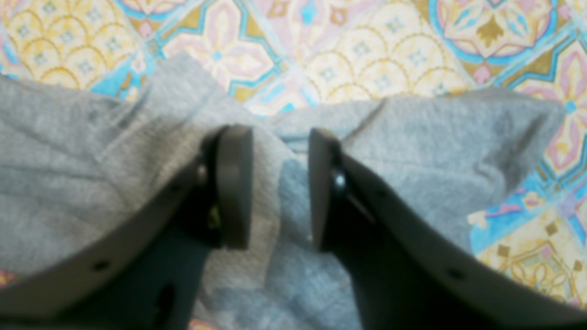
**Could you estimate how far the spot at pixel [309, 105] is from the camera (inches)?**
8.3 in

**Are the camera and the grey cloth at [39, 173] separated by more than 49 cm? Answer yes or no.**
no

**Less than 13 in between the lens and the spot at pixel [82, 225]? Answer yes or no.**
yes

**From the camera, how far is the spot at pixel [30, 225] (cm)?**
21.1 cm

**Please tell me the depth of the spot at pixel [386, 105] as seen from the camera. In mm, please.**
182 mm

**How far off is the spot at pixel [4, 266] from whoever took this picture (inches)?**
8.4 in

